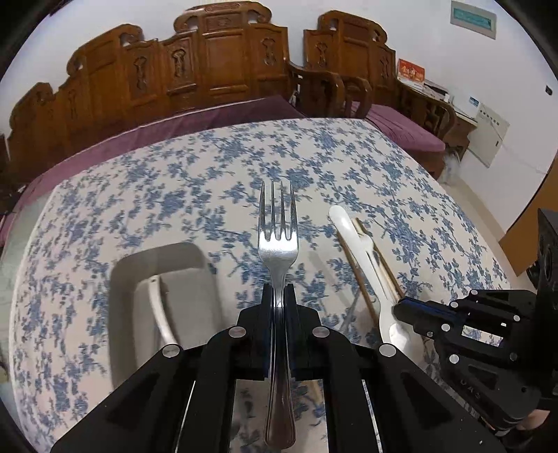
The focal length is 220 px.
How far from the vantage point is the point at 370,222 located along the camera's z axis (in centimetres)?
32.4

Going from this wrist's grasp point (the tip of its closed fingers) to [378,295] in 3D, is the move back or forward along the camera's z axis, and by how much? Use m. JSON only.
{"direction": "forward", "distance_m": 0.028}

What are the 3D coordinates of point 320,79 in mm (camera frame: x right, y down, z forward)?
(162, -613, 659)

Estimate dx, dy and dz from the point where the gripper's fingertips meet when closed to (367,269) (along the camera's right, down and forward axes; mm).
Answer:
(71, -9, 29)

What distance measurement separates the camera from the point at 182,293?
23.9 cm

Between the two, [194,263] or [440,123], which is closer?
[194,263]

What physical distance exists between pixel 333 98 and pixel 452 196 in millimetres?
1246

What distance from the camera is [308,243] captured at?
0.967ft

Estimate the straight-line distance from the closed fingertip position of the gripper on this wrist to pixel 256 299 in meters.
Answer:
0.121

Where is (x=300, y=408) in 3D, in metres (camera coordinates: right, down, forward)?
(0.022, 0.175, 0.167)

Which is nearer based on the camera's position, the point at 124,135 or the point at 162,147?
the point at 162,147

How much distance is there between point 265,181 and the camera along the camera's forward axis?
1.227 feet

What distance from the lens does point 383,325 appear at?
6.05 inches

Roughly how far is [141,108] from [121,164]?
724mm

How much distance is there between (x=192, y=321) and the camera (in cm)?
21.9

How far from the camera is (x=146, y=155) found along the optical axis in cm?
44.3

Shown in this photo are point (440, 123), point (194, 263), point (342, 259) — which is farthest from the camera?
point (440, 123)

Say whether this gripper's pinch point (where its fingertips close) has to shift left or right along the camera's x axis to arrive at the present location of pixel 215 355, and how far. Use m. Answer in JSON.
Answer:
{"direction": "left", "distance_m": 0.022}

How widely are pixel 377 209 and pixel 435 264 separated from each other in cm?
13.9

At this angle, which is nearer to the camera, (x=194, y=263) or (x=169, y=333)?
(x=169, y=333)

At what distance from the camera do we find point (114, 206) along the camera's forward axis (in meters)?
0.330

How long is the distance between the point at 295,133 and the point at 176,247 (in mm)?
423

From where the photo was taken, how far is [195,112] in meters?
0.893

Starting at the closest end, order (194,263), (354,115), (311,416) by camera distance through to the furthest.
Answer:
(311,416) → (194,263) → (354,115)

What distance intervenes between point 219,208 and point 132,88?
3.596ft

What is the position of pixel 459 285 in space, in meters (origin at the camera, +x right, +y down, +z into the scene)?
(0.295, 0.079, 0.251)

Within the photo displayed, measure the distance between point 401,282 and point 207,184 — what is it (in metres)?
0.355
